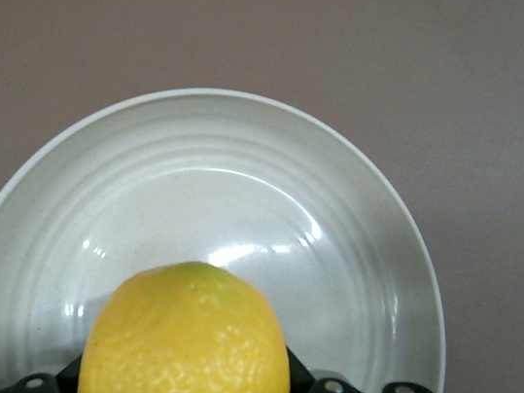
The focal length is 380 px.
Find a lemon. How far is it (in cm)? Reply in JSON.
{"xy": [185, 353], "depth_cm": 10.3}
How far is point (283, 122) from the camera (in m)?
0.173
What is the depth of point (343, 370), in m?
0.171
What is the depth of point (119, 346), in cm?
10.8
